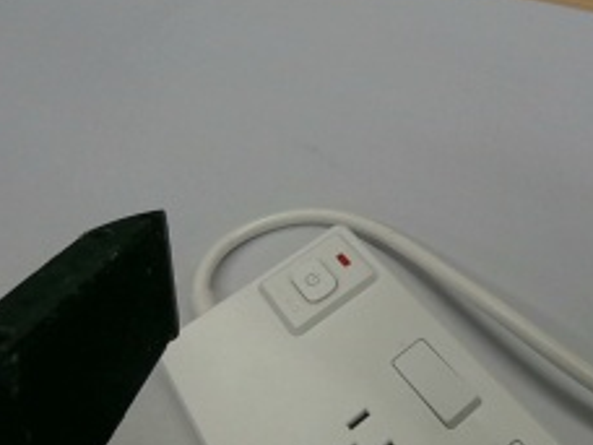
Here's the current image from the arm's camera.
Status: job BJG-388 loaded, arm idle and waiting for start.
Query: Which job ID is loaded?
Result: BJG-388
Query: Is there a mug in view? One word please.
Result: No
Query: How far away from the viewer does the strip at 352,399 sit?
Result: Close to 18.4 centimetres.
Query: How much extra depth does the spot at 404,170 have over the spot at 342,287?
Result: It's 6.5 centimetres deeper.
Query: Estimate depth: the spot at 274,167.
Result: Maybe 29.6 centimetres.
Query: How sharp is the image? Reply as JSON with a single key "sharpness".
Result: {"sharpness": "slightly soft"}
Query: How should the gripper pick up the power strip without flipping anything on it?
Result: Grip the casing sides, avoid the switches.
